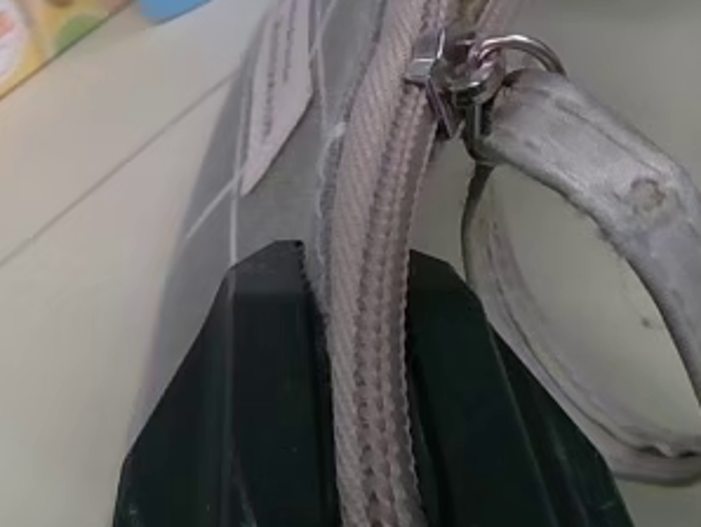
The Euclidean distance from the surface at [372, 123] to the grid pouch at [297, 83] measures 4.8 cm.
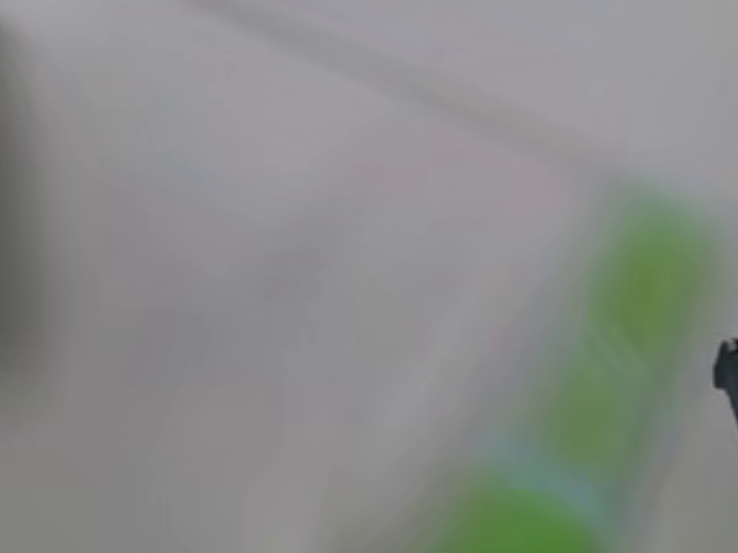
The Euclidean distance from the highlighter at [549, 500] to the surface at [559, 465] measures 0.7 cm.
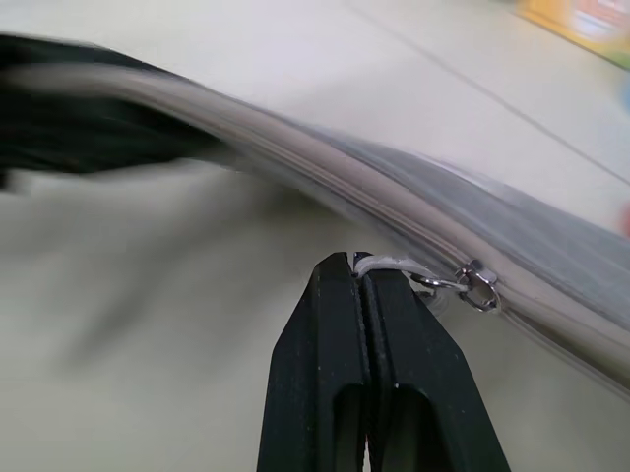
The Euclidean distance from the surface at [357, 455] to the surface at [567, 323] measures 4.6 cm.
